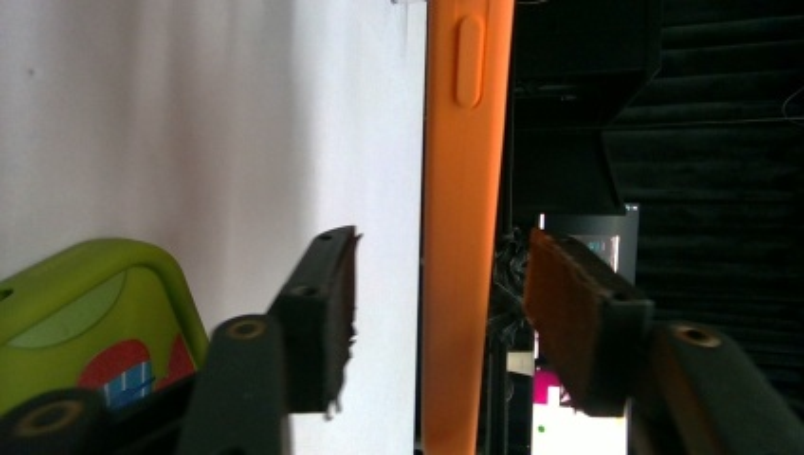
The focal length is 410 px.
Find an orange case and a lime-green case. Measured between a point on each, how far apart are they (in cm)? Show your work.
Orange case: pixel (471, 23), depth ≈ 8.1 cm
Lime-green case: pixel (101, 328), depth ≈ 9.5 cm
Gap in the image plane ≈ 10.5 cm
Depth gap = 9.5 - 8.1 = 1.4 cm
Distance = √(gap in the image plane² + depth gap²) = √(10.5² + 1.4²) = 10.6 cm
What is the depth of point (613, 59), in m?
1.02
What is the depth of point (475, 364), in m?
0.11
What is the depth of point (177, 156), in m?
0.13
